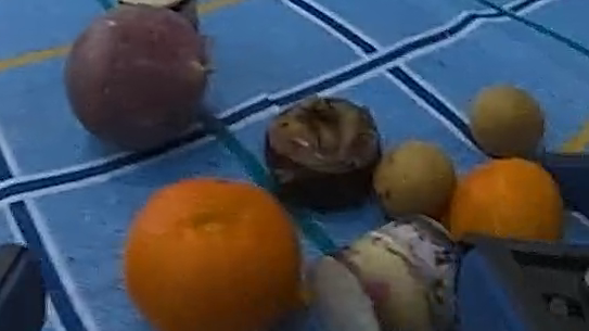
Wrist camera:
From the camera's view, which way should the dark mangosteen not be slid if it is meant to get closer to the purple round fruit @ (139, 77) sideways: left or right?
right
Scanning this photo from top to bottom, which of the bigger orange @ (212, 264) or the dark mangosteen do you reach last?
the bigger orange
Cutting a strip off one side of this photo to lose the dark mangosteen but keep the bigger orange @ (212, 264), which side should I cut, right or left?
right
